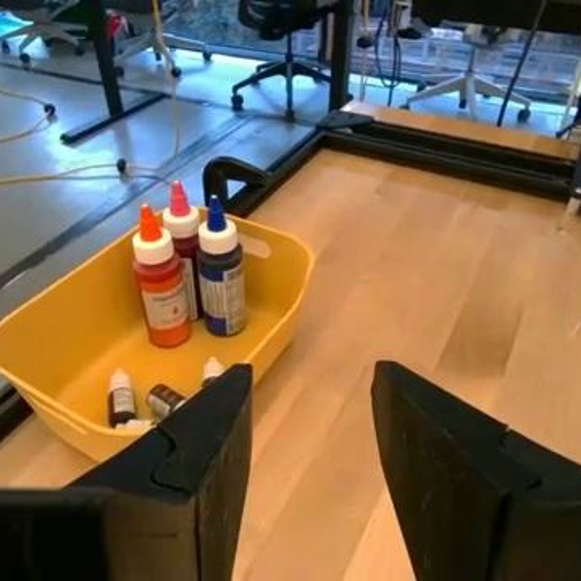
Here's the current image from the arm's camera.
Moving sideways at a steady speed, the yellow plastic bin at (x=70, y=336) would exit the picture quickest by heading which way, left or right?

left

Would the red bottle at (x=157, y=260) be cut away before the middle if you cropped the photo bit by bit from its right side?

no

